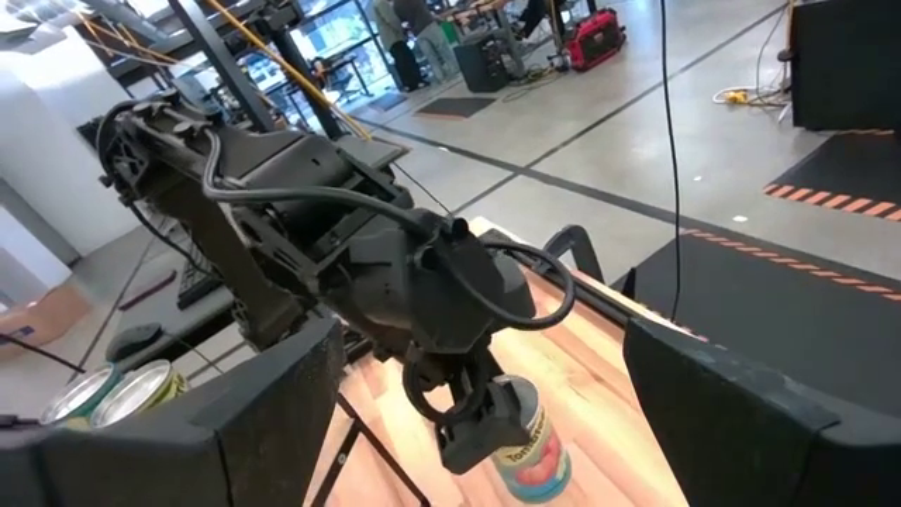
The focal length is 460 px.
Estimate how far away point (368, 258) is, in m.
0.246
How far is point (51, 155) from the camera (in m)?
4.924
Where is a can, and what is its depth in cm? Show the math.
Location: (155, 385)
Opposite edges: (93, 411), (176, 373)
Span in pixels = sqrt((176 - 93)**2 + (411 - 373)**2) = 91 px
Real span ~ 7.4 cm
Depth = focal length * real span / span in pixels = 460 * 7.4 / 91 = 37.4 cm
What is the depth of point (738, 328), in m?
1.428
